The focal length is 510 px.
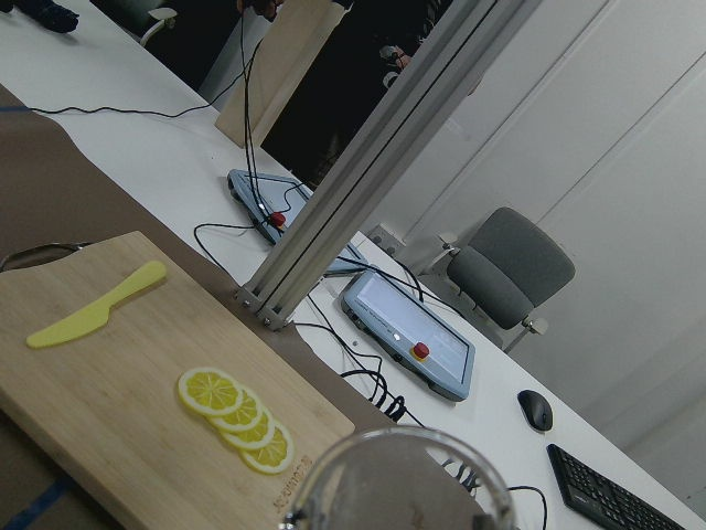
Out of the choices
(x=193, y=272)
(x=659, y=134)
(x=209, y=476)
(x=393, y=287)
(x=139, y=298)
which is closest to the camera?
(x=209, y=476)

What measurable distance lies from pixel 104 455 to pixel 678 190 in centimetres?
239.2

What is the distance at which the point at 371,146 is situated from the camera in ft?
1.67

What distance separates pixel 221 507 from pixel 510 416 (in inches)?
31.20

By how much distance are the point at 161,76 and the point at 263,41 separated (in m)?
0.30

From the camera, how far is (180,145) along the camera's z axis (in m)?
1.06

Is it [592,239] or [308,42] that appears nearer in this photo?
[308,42]

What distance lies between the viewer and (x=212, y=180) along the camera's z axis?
40.71 inches

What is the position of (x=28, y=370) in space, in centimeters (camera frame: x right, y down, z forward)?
(-24.3, 8.0, 37.9)

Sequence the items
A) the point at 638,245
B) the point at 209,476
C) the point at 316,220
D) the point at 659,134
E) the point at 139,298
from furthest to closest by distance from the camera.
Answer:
the point at 638,245 → the point at 659,134 → the point at 316,220 → the point at 139,298 → the point at 209,476

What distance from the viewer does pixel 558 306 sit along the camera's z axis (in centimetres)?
244.7

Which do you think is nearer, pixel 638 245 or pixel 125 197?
pixel 125 197

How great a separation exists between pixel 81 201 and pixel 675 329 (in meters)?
2.50

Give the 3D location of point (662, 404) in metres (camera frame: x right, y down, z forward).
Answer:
(1.335, 0.613, 2.206)

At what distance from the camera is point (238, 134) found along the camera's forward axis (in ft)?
4.04

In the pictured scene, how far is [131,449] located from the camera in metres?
0.38

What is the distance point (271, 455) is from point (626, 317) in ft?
7.64

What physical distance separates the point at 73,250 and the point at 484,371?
88.7cm

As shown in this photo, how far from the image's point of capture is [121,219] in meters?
0.60

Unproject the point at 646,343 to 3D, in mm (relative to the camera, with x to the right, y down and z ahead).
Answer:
(1357, 374, 2363)

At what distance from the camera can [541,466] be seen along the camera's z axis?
97.9cm

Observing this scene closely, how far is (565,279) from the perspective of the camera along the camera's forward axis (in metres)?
2.17

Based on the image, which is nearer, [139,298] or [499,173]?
[139,298]
